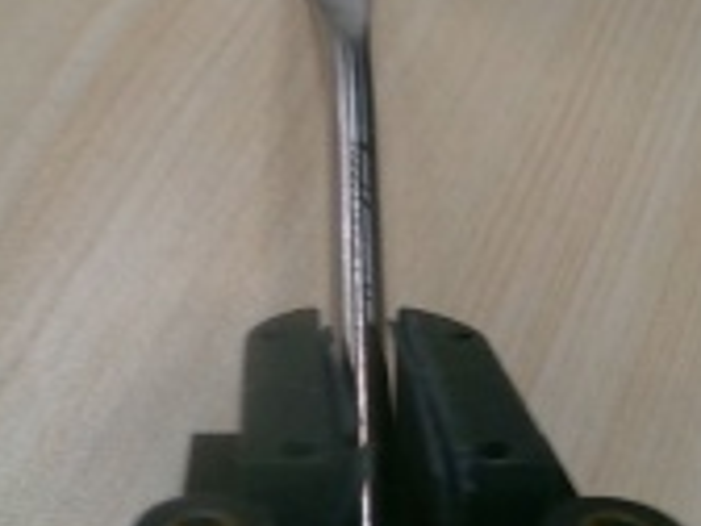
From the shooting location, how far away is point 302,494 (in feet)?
0.226

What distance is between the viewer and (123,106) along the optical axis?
129 millimetres

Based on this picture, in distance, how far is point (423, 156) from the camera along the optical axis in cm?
13.5

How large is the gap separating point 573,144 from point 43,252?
0.260 feet

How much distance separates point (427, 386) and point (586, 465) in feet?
0.143

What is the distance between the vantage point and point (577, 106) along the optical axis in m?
0.145

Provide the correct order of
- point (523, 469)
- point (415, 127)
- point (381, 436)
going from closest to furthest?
point (523, 469)
point (381, 436)
point (415, 127)

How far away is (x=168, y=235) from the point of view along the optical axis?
121mm

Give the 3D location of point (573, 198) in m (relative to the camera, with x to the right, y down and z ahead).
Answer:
(0.032, -0.009, 0.136)

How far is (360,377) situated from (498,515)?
3.1 centimetres

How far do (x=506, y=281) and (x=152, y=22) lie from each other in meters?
0.065

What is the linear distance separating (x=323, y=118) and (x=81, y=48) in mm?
37

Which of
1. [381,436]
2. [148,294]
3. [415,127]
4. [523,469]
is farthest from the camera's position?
[415,127]

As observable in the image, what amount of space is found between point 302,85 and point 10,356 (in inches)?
2.31

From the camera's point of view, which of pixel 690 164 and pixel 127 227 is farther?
pixel 690 164

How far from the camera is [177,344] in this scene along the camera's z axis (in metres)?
0.113

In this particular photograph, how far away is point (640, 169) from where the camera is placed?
0.462 ft

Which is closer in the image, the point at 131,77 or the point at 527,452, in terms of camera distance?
the point at 527,452

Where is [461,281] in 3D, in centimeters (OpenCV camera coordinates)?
(1.5, 0.3, 12.5)

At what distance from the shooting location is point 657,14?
0.157 m

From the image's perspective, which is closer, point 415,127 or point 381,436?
point 381,436

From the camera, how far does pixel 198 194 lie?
12.5 centimetres

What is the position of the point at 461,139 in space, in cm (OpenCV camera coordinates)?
(1.6, -1.8, 13.7)
